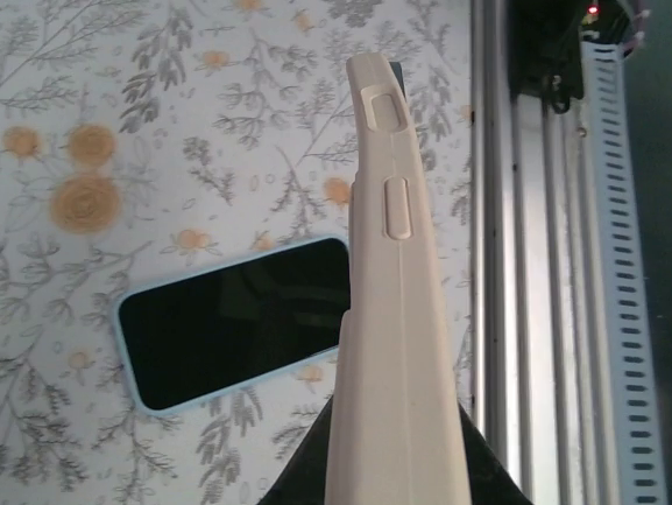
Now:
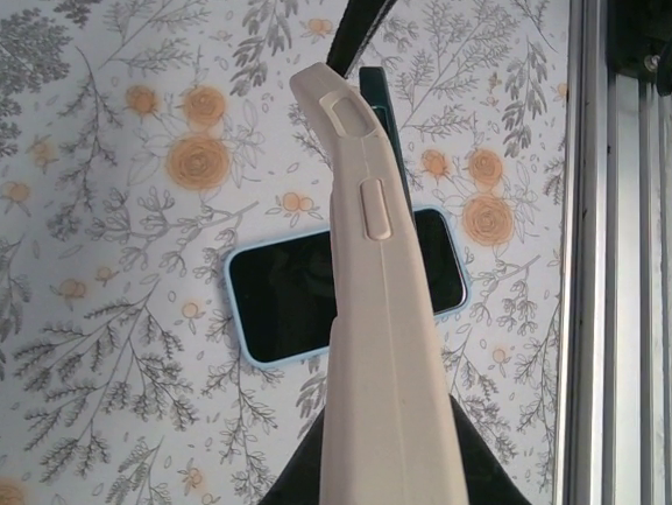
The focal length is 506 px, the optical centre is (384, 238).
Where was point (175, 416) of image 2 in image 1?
[61, 477]
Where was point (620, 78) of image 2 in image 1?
[522, 98]
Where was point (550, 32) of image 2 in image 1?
[452, 55]
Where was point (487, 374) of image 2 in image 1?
hidden
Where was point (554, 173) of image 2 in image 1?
[461, 194]
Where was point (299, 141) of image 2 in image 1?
[195, 176]
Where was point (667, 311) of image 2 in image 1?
[578, 324]
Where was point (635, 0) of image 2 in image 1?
[532, 22]
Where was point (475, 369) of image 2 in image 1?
hidden
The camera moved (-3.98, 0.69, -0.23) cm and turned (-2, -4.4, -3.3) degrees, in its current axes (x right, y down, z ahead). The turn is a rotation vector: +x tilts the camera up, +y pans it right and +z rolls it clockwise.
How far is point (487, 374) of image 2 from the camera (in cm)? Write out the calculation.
Match in image 1: hidden, so can't triangulate
Depth: about 33.8 cm
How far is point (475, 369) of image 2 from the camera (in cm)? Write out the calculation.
Match in image 1: hidden, so can't triangulate
Depth: about 33.8 cm
